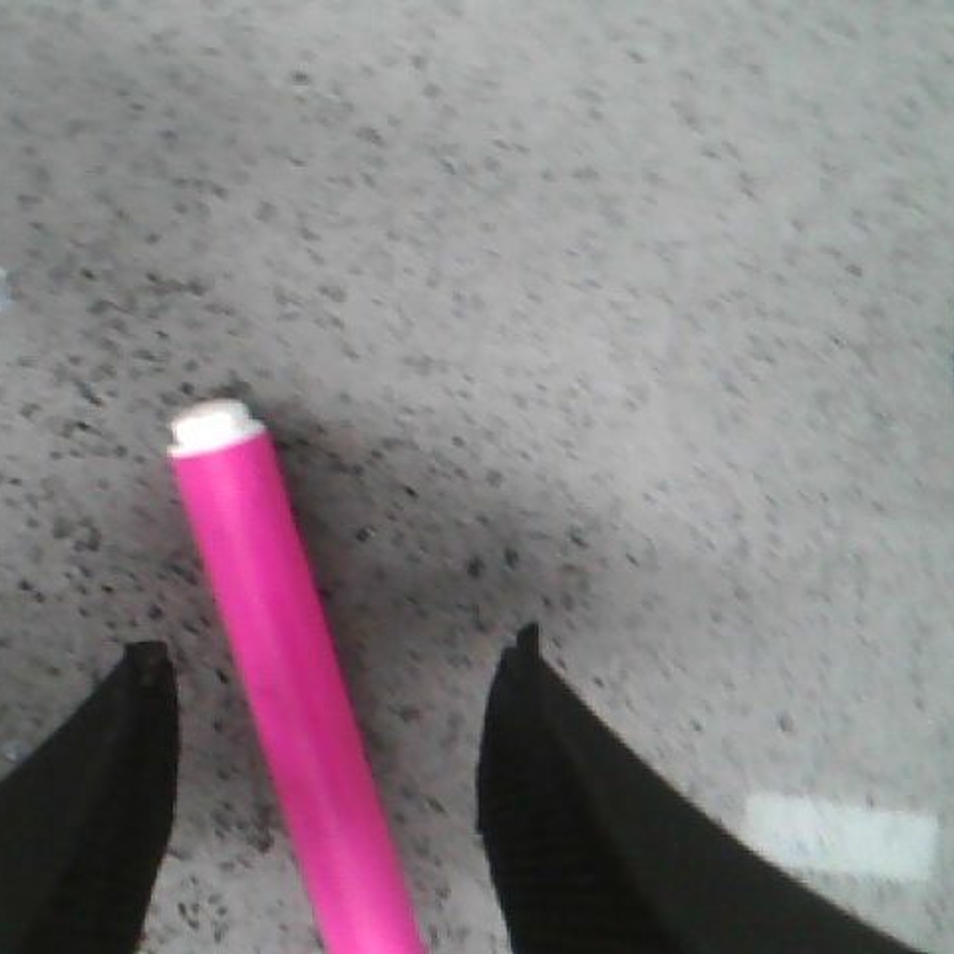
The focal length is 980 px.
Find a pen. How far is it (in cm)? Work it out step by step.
Location: (279, 654)
Endpoints: (249, 697), (340, 669)
Apparent size = sqrt((340 - 249)^2 + (697 - 669)^2) = 95 px
True size: about 1.5 cm
Distance = focal length * true size / apparent size = 980 * 1.5 / 95 = 15.5 cm
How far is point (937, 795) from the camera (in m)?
0.22
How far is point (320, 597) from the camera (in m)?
0.17
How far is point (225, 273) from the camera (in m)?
0.16
